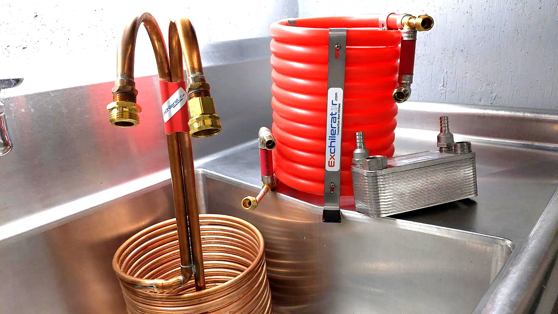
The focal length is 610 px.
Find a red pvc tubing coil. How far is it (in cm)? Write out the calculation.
Location: (311, 96)
Endpoints: (305, 190), (351, 18)
Span in pixels = √((351 - 305)² + (190 - 18)²) = 178 px
Real span ≈ 24.5 cm
Distance = focal length · real span / span in pixels = 610 · 24.5 / 178 = 84.0 cm
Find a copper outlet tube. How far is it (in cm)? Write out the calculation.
Location: (170, 138)
Endpoints: (142, 15), (182, 283)
Span in pixels = √((182 - 142)² + (283 - 15)²) = 271 px
Real span ≈ 30.5 cm
Distance = focal length · real span / span in pixels = 610 · 30.5 / 271 = 68.7 cm
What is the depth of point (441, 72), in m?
1.11
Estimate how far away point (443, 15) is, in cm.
107.0
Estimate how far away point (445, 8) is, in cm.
106.5
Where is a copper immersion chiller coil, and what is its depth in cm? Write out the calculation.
Location: (220, 265)
Endpoints: (112, 267), (265, 271)
Span in pixels = √((265 - 112)² + (271 - 267)²) = 153 px
Real span ≈ 21.3 cm
Distance = focal length · real span / span in pixels = 610 · 21.3 / 153 = 84.9 cm
